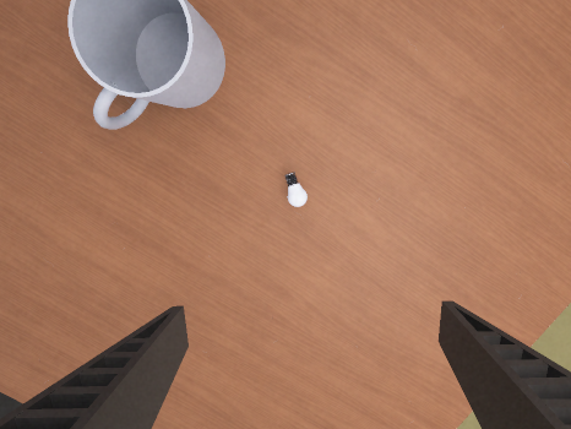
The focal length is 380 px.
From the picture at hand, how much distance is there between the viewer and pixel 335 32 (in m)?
0.37

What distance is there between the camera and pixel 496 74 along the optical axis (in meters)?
0.36

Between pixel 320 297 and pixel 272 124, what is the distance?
7.52 inches

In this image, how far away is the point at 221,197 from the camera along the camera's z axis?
1.325 ft

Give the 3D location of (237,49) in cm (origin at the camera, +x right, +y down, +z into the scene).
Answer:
(-4.5, -15.6, 37.5)

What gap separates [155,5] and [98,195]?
7.54 inches

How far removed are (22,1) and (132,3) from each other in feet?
0.43

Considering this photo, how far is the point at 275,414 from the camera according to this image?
451 millimetres

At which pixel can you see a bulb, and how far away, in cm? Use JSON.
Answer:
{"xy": [295, 190], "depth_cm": 37.9}

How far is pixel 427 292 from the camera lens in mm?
408

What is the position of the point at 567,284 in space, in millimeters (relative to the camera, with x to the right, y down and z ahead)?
(311, 78, 395)

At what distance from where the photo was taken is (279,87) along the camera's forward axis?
379 millimetres

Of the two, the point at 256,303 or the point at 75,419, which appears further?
the point at 256,303

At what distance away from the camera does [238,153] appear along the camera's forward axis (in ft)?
1.29

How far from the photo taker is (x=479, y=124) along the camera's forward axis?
1.217ft

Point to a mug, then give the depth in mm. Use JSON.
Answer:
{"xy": [142, 42], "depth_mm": 377}

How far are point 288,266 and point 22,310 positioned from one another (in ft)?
1.00
